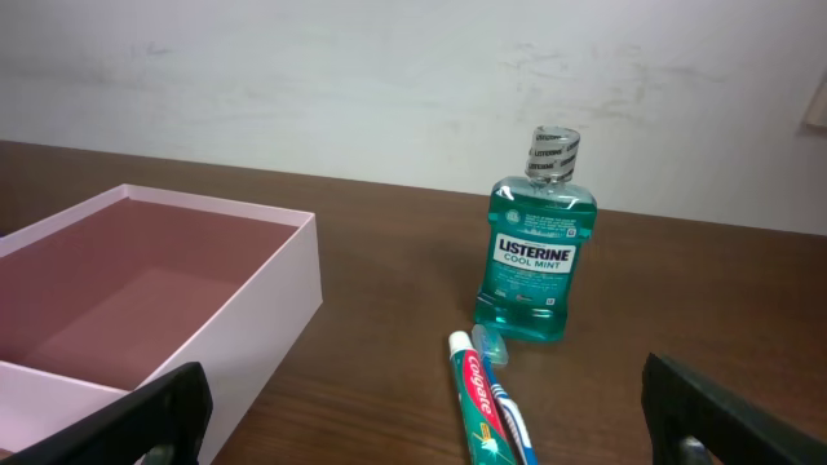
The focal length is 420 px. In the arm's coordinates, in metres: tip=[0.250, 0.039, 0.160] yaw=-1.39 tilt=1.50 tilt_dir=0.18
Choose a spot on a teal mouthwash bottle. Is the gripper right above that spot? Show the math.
Teal mouthwash bottle: pixel (544, 208)
Spot straight below the gripper: below the picture
Offset right in the picture ~ 0.095 m
Offset up in the picture ~ 0.202 m
Picture right, in the arm's axes = (cos(yaw), sin(yaw)) = (cos(-1.39), sin(-1.39)) = (0.180, -0.984)
Picture up, in the arm's axes = (-sin(yaw), cos(yaw)) = (0.984, 0.180)
Move = offset right * picture right + offset up * picture up = 0.095 * (0.180, -0.984) + 0.202 * (0.984, 0.180) = (0.216, -0.057) m
Target = tip + move = (0.250, 0.039) + (0.216, -0.057) = (0.466, -0.018) m
Length of the move = sqrt(0.216**2 + (-0.057)**2) = 0.223 m
Lined up (within 0.02 m)? 0.223 >= 0.02, so no
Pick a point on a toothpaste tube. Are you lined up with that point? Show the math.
Toothpaste tube: pixel (483, 425)
Spot straight below the gripper: below the picture
Offset right in the picture ~ 0.052 m
Offset up in the picture ~ 0.106 m
Picture right, in the arm's axes = (cos(yaw), sin(yaw)) = (cos(-1.39), sin(-1.39)) = (0.180, -0.984)
Picture up, in the arm's axes = (-sin(yaw), cos(yaw)) = (0.984, 0.180)
Move = offset right * picture right + offset up * picture up = 0.052 * (0.180, -0.984) + 0.106 * (0.984, 0.180) = (0.114, -0.032) m
Target = tip + move = (0.250, 0.039) + (0.114, -0.032) = (0.364, 0.007) m
Length of the move = sqrt(0.114**2 + (-0.032)**2) = 0.118 m
Lined up (within 0.02 m)? 0.118 >= 0.02, so no
